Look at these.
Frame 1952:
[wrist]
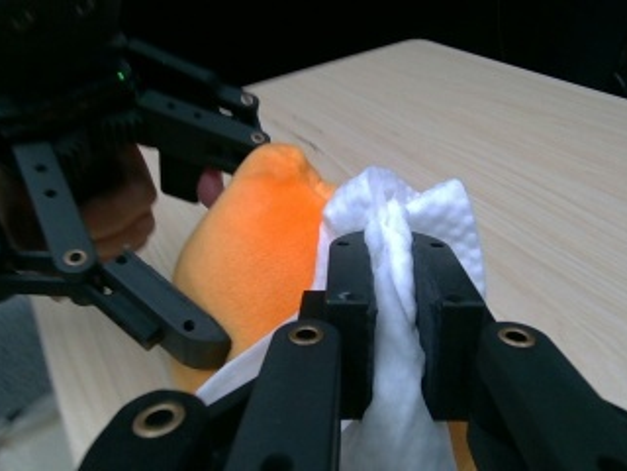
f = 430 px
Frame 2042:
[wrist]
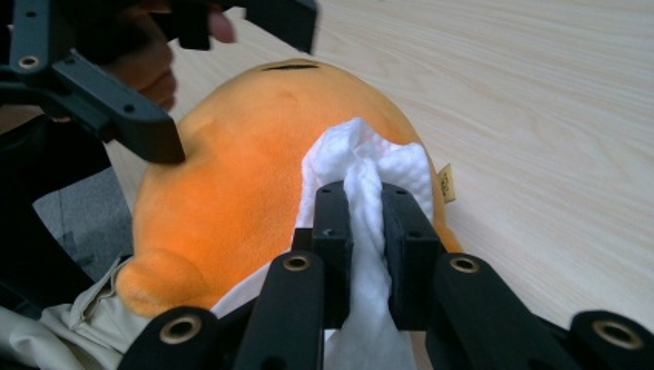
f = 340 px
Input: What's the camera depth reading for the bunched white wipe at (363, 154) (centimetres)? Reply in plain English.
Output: Seen from the camera, the bunched white wipe at (363, 154) lies at a depth of 12.1 cm.
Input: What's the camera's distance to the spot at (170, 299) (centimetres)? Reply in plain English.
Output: The distance from the camera to the spot at (170, 299) is 9.8 cm.
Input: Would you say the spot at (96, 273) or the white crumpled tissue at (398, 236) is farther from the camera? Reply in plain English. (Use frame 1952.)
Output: Between the spot at (96, 273) and the white crumpled tissue at (398, 236), the one lying at greater depth is the spot at (96, 273).
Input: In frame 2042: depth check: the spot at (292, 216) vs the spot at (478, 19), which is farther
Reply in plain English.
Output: Of the spot at (292, 216) and the spot at (478, 19), the camera is farther from the spot at (478, 19).
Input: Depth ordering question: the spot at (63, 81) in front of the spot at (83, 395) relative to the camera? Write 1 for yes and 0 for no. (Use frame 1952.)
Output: 1
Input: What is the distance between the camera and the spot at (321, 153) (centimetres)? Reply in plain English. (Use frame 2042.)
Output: From the lens, the spot at (321, 153) is about 11.4 cm away.
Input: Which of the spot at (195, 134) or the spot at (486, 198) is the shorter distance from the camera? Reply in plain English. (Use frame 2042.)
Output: In the depth comparison of the spot at (195, 134) and the spot at (486, 198), the closer one is the spot at (195, 134).
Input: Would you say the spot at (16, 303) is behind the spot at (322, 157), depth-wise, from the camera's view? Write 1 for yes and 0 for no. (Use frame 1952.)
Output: 1
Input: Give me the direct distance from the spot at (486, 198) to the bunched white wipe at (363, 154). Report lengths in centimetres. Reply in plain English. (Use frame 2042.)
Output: The 3D distance between the spot at (486, 198) and the bunched white wipe at (363, 154) comes to 10.5 cm.
